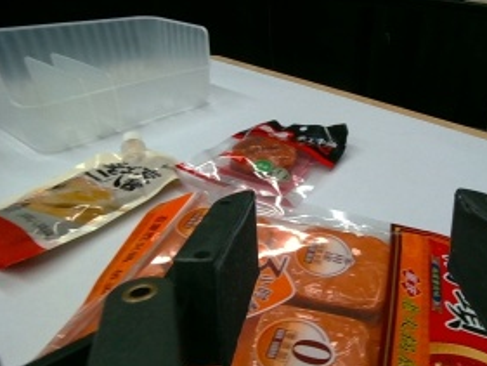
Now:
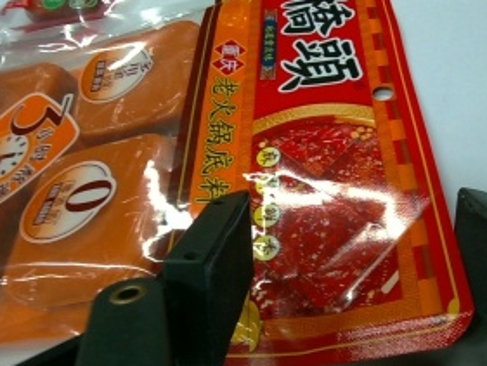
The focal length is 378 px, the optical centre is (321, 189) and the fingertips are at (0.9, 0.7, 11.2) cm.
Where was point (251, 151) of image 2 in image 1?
out of view
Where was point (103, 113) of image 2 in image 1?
[315, 285]
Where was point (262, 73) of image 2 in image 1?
[433, 305]
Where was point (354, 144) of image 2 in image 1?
out of view
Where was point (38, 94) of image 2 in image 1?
[261, 243]
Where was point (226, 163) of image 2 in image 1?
out of view
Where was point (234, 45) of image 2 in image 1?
[413, 274]
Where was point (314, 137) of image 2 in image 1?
out of view
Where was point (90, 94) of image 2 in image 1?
[304, 263]
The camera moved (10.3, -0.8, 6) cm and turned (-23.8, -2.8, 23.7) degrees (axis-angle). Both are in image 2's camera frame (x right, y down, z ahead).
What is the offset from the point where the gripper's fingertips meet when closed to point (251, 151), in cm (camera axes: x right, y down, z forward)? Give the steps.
Same point in image 1: out of view, so can't triangulate
Depth ≈ 13.6 cm
Right of the camera = (x - centre x) · depth / focal length = (251 - 321) · 13.6 / 378 = -2.5 cm
Down from the camera = (y - centre y) · depth / focal length = (151 - 189) · 13.6 / 378 = -1.4 cm
From the fingertips = (right, down, depth) - fingertips = (-2.5, -1.4, 13.6) - (0.9, 0.7, 11.2) = (-3.4, -2.1, 2.4) cm
Between the fingers? no
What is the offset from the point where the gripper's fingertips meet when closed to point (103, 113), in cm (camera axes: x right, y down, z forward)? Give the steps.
Same point in image 1: (315, 285)
Lens distortion: small
With the camera's turn undone = (315, 285) rotated by (23.8, 2.8, -23.7) degrees = (340, 120)
Parallax in x = 340 - 103 = 237 px
Pixels from centre = 340 - 321 = 19 px
Depth = (focal length · move right - pixels from centre · move ahead) / parallax = (378 · 10.3 - 19 · 6) / 237 = (3893.4 - 114) / 237 = 3779.4 / 237 = 15.9 cm
Right of the camera = (x - centre x) · depth / focal length = (103 - 321) · 15.9 / 378 = -9.2 cm
Down from the camera = (y - centre y) · depth / focal length = (113 - 189) · 15.9 / 378 = -3.2 cm
From the fingertips = (right, down, depth) - fingertips = (-9.2, -3.2, 15.9) - (0.9, 0.7, 11.2) = (-10.1, -3.9, 4.7) cm
Between the fingers? no
